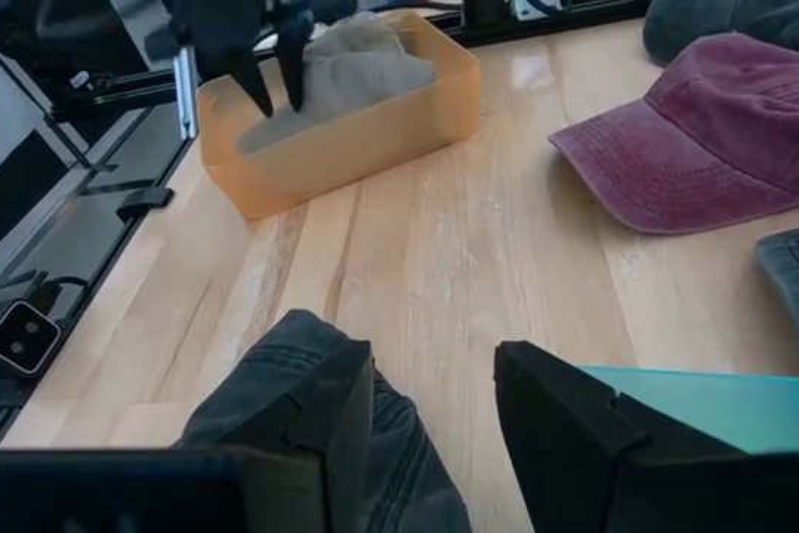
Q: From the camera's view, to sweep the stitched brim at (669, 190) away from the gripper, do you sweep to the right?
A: yes
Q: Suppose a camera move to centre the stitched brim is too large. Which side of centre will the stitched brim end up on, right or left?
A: left
